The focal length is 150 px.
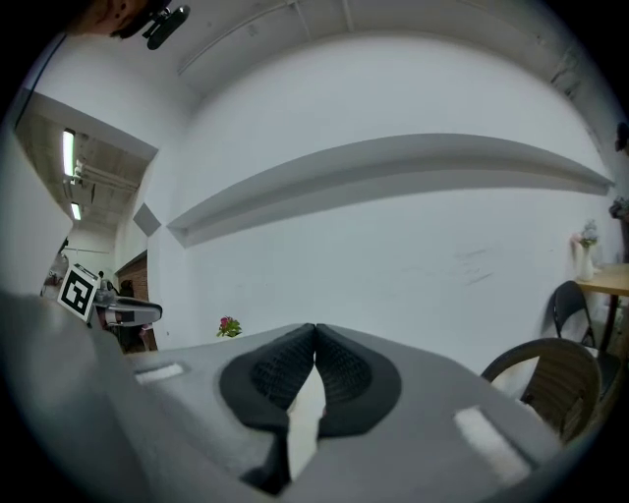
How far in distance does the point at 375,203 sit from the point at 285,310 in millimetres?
593

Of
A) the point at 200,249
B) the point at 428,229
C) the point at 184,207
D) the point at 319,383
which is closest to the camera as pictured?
the point at 428,229

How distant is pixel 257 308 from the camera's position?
66.6cm

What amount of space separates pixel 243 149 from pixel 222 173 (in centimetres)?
15.1

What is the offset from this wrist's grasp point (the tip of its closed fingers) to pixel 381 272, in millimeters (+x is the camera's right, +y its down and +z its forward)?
(253, 27, 419)

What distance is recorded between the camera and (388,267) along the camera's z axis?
520mm

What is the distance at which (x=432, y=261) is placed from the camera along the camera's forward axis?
1.548 ft

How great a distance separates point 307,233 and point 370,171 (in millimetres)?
384

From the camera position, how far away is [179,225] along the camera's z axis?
2.736 ft

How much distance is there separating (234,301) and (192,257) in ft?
1.704

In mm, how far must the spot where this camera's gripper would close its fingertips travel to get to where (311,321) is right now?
536

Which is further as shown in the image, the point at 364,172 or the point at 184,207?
the point at 184,207

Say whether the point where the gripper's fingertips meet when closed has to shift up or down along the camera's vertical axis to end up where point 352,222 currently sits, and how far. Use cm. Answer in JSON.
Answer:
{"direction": "up", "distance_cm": 16.8}

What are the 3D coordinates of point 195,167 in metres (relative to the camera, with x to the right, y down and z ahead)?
(-0.765, -0.531, 0.710)

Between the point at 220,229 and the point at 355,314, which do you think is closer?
the point at 355,314

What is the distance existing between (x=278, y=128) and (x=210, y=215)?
25.87 inches

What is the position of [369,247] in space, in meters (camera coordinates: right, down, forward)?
(0.203, -0.016, 0.549)

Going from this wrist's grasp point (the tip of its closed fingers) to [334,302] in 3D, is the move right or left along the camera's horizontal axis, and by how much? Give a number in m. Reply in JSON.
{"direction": "right", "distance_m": 0.081}

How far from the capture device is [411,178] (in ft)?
1.706

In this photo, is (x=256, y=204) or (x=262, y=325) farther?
(x=256, y=204)

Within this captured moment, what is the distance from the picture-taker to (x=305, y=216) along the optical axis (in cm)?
64.0

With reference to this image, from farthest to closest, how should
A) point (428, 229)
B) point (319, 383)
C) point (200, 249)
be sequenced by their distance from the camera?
point (200, 249)
point (319, 383)
point (428, 229)

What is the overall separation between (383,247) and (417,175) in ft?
1.141

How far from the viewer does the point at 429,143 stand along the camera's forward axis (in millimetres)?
404

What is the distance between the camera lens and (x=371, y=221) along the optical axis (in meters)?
0.555

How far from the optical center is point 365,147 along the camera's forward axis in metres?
0.454

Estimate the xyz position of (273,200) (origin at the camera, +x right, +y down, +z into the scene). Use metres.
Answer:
(-0.209, -0.250, 0.699)
